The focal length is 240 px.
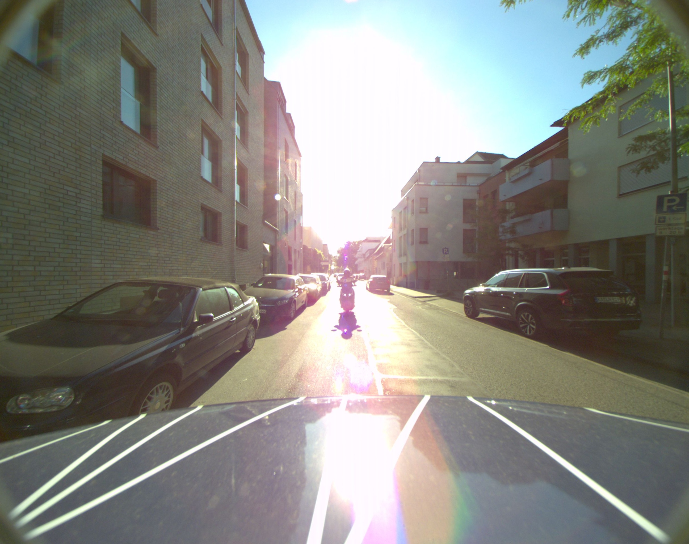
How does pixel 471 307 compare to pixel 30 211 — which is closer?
pixel 30 211

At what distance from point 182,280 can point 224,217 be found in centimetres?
354

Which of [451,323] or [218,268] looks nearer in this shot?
[451,323]

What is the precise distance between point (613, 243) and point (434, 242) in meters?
12.7

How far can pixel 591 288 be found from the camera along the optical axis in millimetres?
5326

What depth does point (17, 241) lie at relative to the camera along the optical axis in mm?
3696

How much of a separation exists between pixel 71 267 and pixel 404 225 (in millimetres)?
26263

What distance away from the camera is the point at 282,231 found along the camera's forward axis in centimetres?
1896

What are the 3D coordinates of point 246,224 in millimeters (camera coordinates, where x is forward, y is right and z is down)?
(12004, -4957, -2494)

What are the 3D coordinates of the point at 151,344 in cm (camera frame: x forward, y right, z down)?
(262, -210, 76)

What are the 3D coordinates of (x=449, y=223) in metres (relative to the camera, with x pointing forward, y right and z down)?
(23.19, 9.91, -4.89)

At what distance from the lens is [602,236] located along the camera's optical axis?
11.7 meters

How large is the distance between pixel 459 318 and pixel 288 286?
7.01 meters

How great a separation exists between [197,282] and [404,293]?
16.0 meters

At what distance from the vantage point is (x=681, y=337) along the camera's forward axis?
602 cm

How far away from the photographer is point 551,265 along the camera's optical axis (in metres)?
16.2

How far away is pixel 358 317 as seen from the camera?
29.8 ft

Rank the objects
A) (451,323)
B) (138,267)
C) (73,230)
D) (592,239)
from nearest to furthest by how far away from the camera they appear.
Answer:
(73,230) → (138,267) → (451,323) → (592,239)

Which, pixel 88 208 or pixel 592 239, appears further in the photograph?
pixel 592 239

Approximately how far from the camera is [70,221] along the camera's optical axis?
172 inches

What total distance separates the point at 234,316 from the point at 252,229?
9684mm

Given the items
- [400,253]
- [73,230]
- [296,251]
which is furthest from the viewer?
[400,253]

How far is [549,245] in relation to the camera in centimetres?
1451
